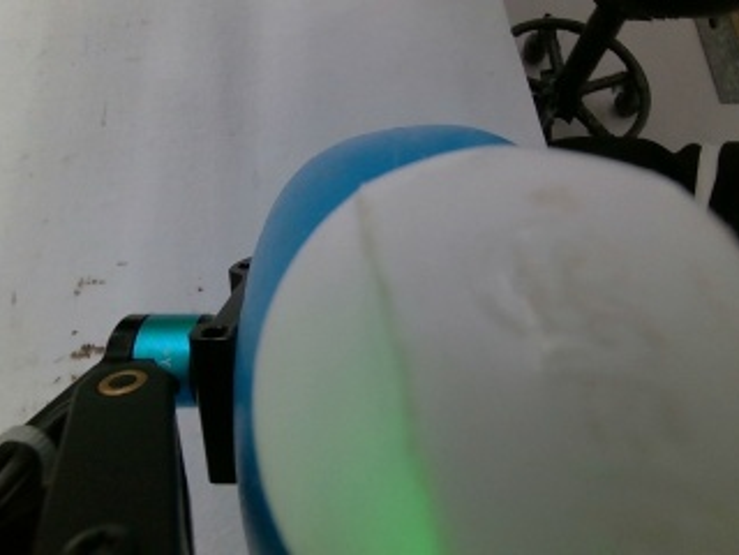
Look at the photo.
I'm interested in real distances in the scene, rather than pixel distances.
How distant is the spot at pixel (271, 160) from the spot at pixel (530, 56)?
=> approx 94.3 centimeters
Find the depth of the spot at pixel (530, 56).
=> That's 103.1 centimeters.
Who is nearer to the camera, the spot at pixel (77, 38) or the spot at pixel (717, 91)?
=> The nearer one is the spot at pixel (77, 38).
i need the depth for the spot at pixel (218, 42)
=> I'd say 29.2 centimeters.
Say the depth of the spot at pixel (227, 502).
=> It's 21.0 centimeters away.
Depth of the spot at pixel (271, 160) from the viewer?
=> 26.6 centimeters from the camera.
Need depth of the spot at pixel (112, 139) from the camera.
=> That's 26.8 centimeters.
